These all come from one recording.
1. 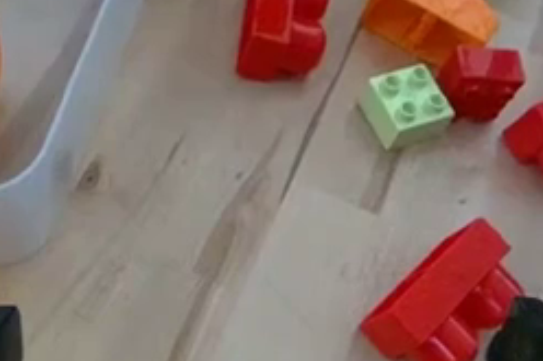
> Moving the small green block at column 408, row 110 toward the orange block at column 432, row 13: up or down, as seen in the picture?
up
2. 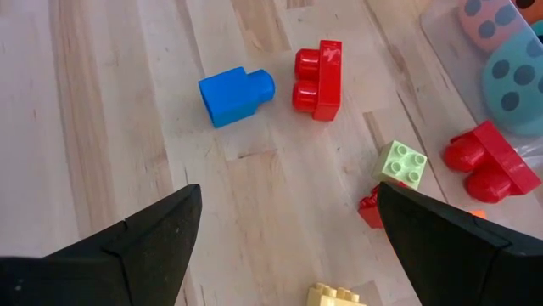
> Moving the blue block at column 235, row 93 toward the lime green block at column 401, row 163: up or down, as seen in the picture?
down
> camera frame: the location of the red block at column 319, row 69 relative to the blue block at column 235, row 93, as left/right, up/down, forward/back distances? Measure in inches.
2.7 inches right, then 0.9 inches up, then 0.6 inches forward
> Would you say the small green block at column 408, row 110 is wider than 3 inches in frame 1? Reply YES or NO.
NO
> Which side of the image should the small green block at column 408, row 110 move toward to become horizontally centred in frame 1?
left
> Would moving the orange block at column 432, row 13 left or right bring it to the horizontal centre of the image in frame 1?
left
